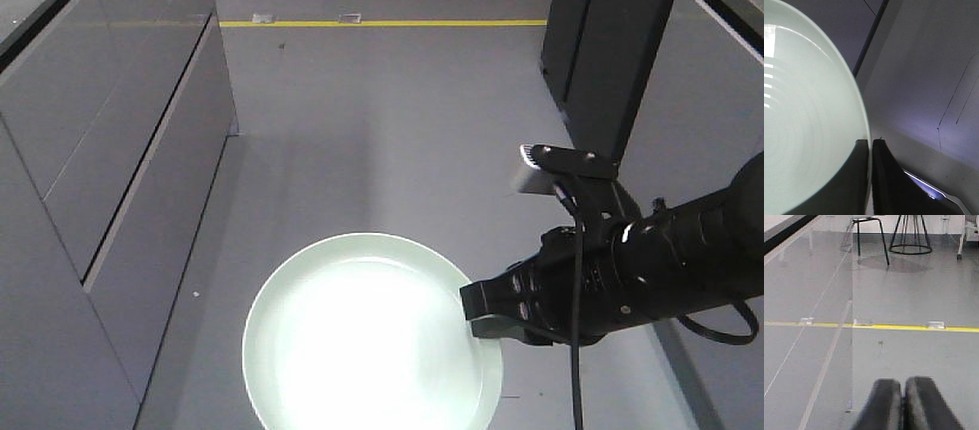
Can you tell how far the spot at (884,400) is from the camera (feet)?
about 0.3 ft
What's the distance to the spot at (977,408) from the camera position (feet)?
about 7.0 ft
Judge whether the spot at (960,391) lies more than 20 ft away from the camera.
no
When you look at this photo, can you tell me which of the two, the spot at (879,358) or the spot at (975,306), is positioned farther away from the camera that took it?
the spot at (975,306)
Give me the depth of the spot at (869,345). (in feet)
about 9.2 ft
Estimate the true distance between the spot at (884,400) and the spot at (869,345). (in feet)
about 8.8 ft
